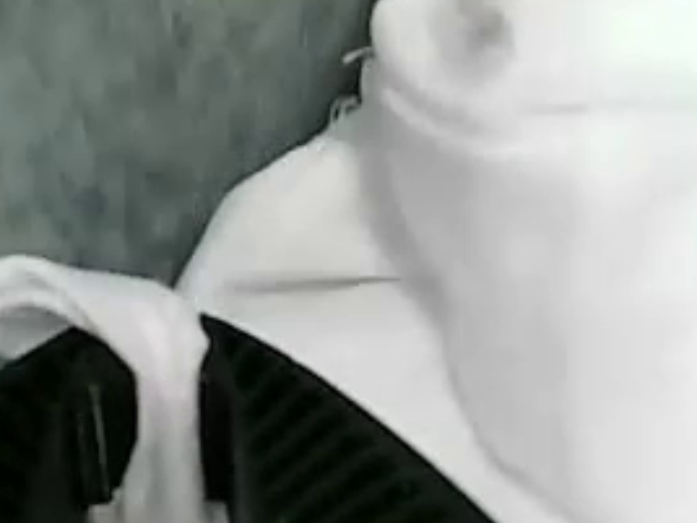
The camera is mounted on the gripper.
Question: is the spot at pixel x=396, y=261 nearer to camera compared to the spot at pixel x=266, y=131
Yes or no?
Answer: yes

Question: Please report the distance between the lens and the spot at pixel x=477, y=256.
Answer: Somewhere near 14.3 centimeters.

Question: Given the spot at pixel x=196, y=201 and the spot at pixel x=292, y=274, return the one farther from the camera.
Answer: The spot at pixel x=196, y=201 is farther.

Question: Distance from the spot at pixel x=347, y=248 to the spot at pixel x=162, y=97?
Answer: Close to 4.1 centimeters.

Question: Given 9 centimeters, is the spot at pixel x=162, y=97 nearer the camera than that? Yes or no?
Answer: no

